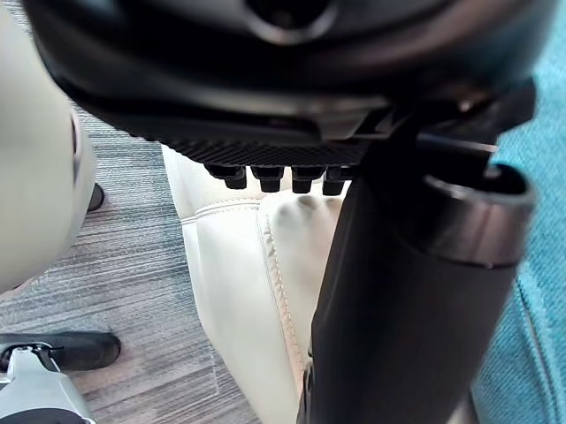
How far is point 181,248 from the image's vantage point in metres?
0.55

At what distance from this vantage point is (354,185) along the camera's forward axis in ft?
0.21

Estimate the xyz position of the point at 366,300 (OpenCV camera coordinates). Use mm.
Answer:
(15, 16, 56)

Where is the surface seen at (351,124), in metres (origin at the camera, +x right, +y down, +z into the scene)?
(0.011, -0.021, 0.053)

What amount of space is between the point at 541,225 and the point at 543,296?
0.03 metres

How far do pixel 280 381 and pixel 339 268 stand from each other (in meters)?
0.14

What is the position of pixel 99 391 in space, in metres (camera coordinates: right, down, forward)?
(-0.362, 0.308, 0.485)

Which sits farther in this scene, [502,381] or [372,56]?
[502,381]

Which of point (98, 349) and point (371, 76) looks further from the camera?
point (98, 349)

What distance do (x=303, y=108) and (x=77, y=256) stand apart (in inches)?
23.04

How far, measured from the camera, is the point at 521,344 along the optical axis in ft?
0.38

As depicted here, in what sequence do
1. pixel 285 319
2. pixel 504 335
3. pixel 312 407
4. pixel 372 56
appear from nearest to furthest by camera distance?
pixel 372 56, pixel 312 407, pixel 504 335, pixel 285 319

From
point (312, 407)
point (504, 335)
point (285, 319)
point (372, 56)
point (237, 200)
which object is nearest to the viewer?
point (372, 56)

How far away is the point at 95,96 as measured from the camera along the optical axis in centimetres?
4.7

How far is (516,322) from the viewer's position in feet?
0.38

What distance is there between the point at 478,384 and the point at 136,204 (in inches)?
22.49

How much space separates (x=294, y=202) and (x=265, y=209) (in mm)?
22

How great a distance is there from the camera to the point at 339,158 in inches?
2.69

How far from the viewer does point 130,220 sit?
51.3cm

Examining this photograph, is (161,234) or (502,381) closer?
(502,381)

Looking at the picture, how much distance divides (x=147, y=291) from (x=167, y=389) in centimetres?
20.4

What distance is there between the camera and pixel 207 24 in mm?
38

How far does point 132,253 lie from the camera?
1.684ft
